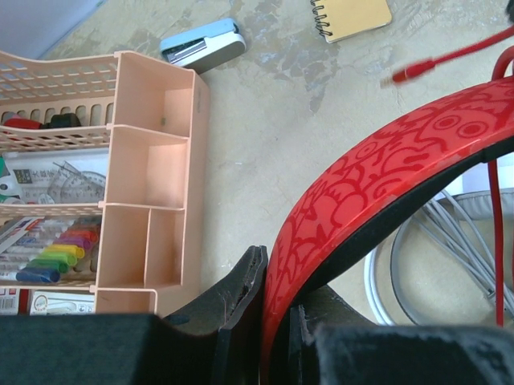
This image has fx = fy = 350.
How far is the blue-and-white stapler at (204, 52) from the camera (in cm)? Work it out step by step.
Real size ≈ 5.0 cm
Opposite edges: (196, 28), (210, 68)
Apparent size = √((210 - 196)² + (68 - 28)²) = 42 px
Depth = focal length × real size / apparent size = 350 × 5.0 / 42 = 41.7 cm
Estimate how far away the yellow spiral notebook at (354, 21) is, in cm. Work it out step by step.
Real size ≈ 8.9 cm
Opposite edges: (316, 21), (390, 21)
Apparent size = 390 - 316 = 74 px
Depth = focal length × real size / apparent size = 350 × 8.9 / 74 = 42.1 cm
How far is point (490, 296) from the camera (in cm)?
33.4
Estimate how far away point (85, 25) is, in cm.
48.9
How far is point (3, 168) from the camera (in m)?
0.427
